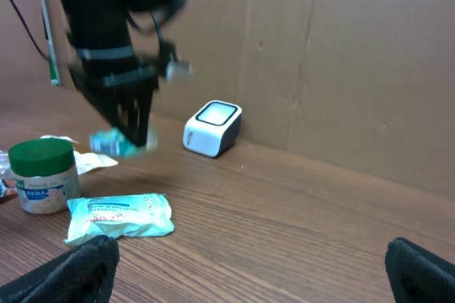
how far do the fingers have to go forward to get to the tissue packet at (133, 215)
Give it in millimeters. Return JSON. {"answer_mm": 206}
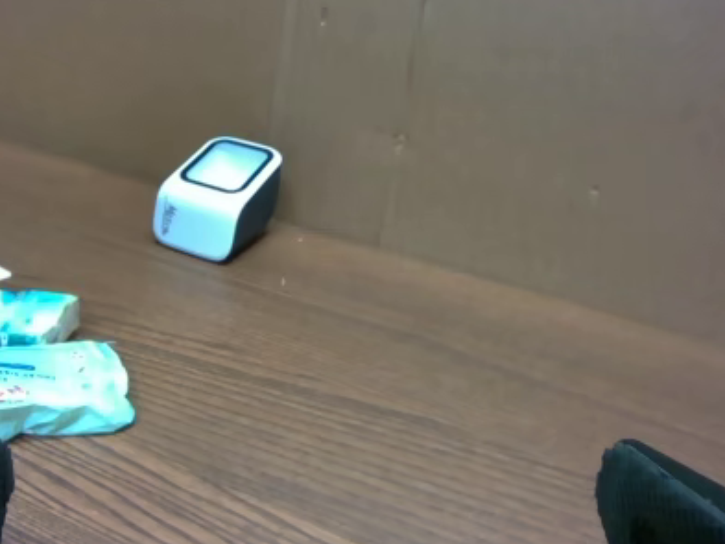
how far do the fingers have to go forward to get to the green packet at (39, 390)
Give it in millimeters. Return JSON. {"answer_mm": 203}
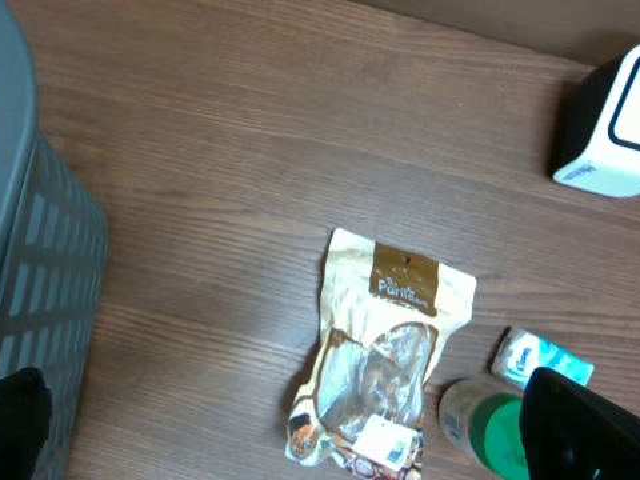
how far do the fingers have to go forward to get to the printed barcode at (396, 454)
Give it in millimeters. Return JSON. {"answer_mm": 193}
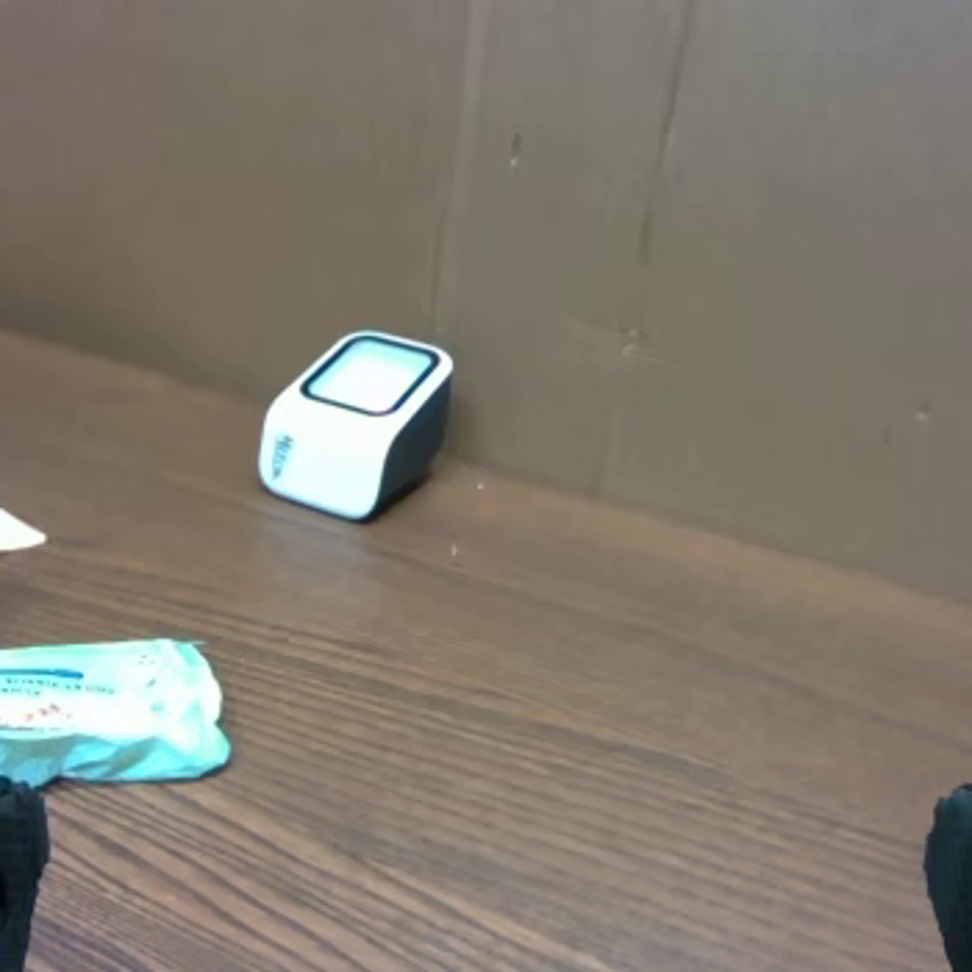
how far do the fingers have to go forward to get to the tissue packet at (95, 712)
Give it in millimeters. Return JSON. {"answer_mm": 206}
